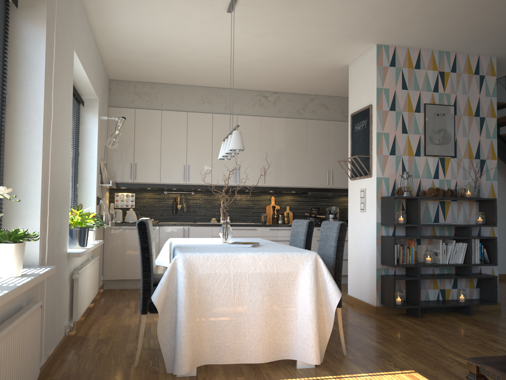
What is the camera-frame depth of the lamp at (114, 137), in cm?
504.8
